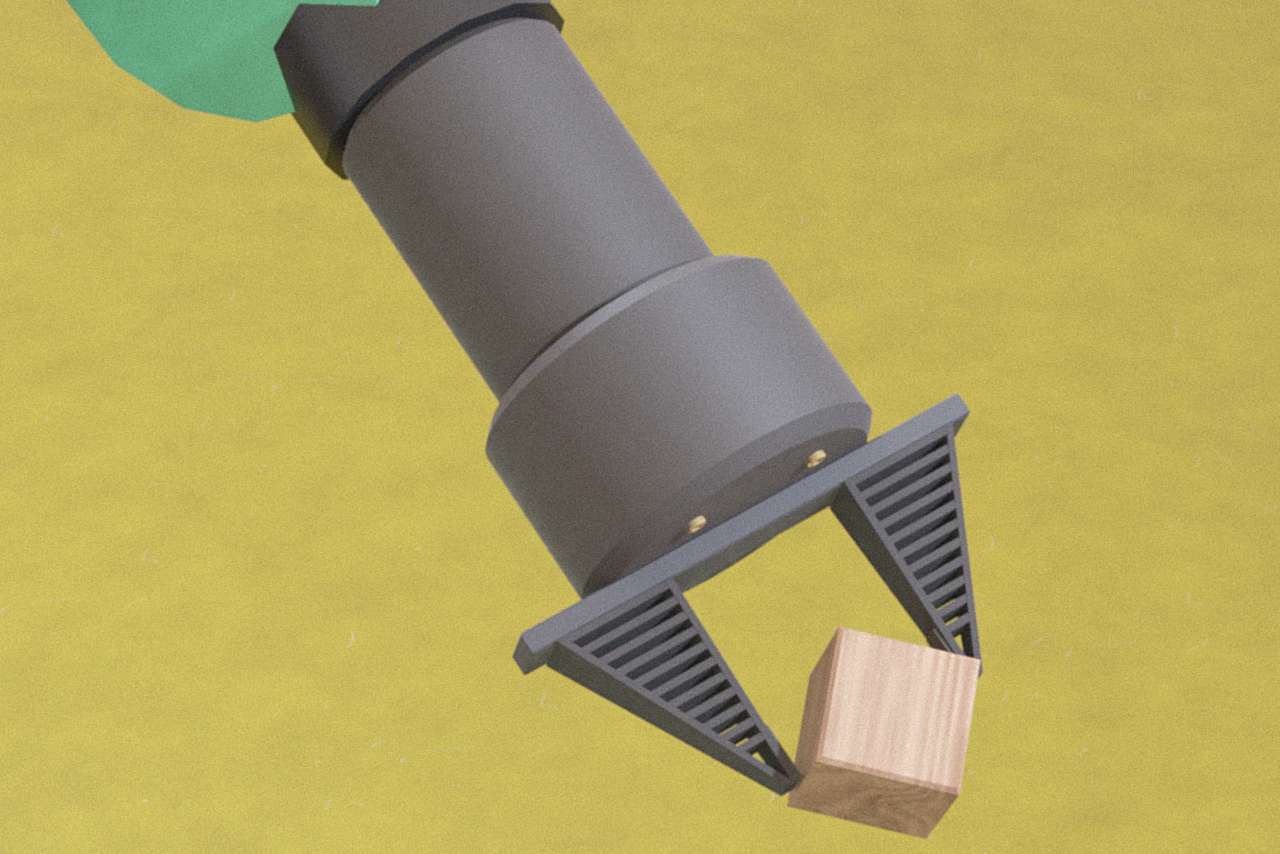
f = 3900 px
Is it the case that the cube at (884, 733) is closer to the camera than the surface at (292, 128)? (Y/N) Y.
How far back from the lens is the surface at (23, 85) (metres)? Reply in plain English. I'd estimate 3.72 meters.
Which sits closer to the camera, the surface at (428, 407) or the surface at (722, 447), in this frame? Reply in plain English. It looks like the surface at (722, 447) is nearer.
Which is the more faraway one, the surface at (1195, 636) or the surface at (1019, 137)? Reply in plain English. The surface at (1019, 137) is the more distant one.
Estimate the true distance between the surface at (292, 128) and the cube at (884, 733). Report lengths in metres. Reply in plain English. It's about 2.82 meters.
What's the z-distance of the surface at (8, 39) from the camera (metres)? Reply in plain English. I'd estimate 3.80 meters.
